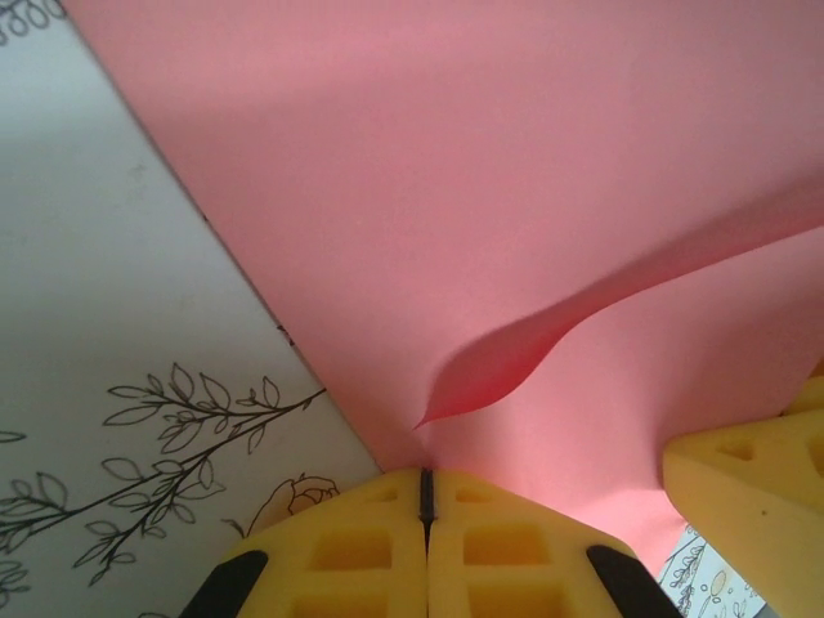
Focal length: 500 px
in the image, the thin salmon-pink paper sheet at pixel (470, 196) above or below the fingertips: above
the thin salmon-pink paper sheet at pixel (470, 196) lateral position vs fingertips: right by 7 mm
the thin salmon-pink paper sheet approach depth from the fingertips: 16 mm
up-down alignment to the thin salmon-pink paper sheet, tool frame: up by 52 mm
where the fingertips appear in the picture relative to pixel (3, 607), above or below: above
